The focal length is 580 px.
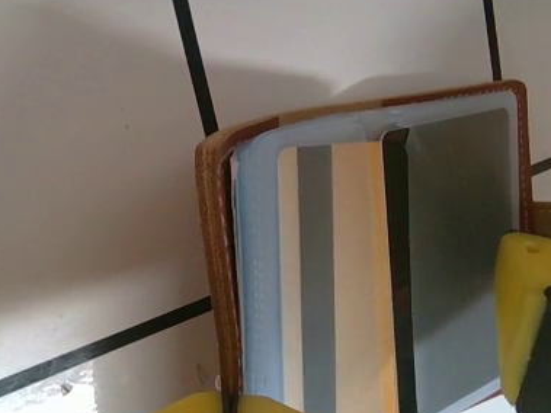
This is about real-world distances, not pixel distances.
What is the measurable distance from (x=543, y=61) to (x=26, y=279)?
0.174m

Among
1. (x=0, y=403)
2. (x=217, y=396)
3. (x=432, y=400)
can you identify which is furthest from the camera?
(x=432, y=400)

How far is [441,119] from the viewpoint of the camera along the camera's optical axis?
15.3 cm

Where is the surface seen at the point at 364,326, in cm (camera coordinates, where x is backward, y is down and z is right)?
(-14.4, 3.0, 2.2)

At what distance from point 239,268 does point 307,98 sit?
0.057m

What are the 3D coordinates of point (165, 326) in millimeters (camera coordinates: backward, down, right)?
(-142, 30, -28)

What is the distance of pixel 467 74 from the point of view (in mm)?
183

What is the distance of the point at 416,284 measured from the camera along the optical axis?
6.05 inches

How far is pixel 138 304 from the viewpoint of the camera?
138 millimetres

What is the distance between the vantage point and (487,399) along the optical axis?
0.191 m

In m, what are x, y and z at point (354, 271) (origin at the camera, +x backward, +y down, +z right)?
(-0.140, 0.015, 0.018)

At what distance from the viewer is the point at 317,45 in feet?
0.508

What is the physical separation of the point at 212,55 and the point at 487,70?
0.308ft

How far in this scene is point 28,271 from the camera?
0.124 metres

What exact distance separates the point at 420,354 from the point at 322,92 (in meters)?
0.075

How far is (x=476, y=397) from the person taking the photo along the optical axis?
17.6cm

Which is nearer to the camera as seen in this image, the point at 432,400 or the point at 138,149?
the point at 138,149

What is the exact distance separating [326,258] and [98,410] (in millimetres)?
67

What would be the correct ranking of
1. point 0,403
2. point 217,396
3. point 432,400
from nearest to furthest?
point 217,396 < point 0,403 < point 432,400

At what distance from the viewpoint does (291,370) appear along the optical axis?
129 millimetres

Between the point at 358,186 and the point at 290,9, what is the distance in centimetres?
5.0

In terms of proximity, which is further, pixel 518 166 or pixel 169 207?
pixel 518 166

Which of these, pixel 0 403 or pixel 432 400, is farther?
pixel 432 400
